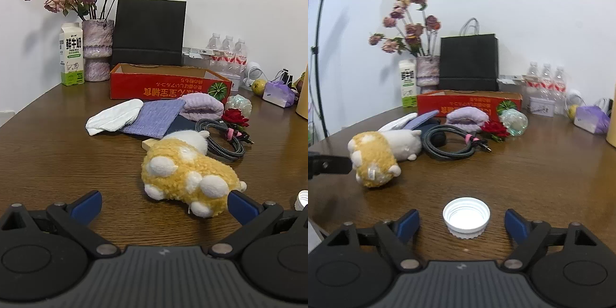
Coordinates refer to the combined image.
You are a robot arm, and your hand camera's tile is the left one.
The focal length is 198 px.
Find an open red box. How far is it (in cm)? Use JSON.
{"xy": [166, 85], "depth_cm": 49.3}
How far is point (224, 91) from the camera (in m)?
0.519
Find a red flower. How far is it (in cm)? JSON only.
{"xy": [235, 118], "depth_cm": 37.4}
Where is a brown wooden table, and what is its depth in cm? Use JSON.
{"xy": [46, 157], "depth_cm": 25.5}
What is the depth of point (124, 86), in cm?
48.1
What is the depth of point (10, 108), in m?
0.789
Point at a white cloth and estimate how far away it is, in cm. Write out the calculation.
Pixel: (113, 120)
Endpoints: (86, 129), (141, 107)
Size in the image = sqrt((141 - 86)^2 + (129 - 107)^2) = 59 px
True size ≈ 10.5 cm
Distance from the camera = focal length * true size / size in the image = 198 * 10.5 / 59 = 35.2 cm
